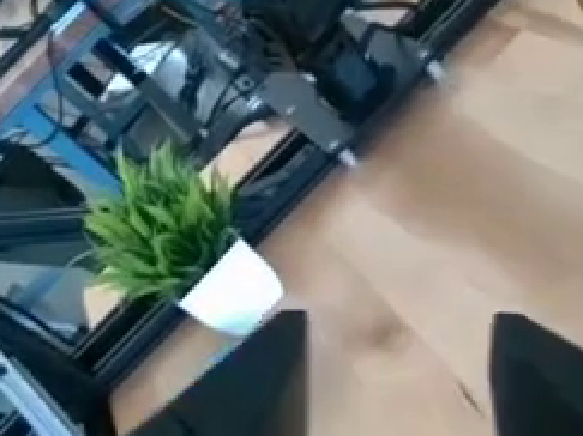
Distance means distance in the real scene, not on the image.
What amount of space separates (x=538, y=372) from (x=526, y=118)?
499 millimetres

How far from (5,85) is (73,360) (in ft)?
4.19

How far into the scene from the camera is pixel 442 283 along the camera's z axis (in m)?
0.51

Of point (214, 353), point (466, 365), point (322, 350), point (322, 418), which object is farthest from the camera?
point (214, 353)

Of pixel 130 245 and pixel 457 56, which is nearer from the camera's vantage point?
pixel 130 245

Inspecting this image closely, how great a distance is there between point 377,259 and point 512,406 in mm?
476

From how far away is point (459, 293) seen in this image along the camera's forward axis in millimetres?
496

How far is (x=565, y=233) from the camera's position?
467 millimetres

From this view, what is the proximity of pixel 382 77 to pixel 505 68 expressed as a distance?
109 mm

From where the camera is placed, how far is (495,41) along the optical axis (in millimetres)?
644

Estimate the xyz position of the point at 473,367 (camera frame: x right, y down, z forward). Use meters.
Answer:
(0.107, 0.087, 0.451)

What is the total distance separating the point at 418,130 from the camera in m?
0.64

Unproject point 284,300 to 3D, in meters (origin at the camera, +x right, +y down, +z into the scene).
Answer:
(-0.005, 0.065, 0.613)

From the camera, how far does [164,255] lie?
553mm

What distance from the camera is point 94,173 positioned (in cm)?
194.0

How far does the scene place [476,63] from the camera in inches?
25.31

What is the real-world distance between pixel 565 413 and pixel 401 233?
0.49 m

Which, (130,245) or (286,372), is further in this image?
(130,245)

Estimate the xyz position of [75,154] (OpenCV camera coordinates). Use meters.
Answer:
(-0.512, -0.152, 1.893)

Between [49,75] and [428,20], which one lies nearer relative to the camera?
[428,20]

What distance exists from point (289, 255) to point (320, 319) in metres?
0.09

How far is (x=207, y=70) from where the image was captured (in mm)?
3049

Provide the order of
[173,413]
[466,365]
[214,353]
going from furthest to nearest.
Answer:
[214,353], [466,365], [173,413]
